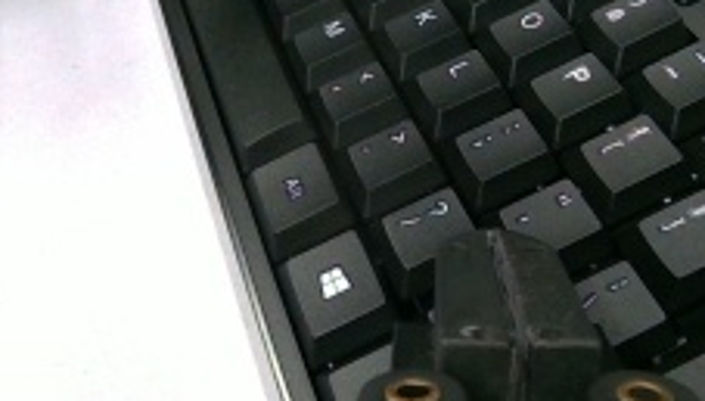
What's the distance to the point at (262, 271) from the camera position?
5.1 inches
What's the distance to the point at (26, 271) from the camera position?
6.5 inches
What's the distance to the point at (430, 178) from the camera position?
5.0 inches
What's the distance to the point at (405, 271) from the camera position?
4.6 inches
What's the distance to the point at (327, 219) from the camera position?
5.1 inches
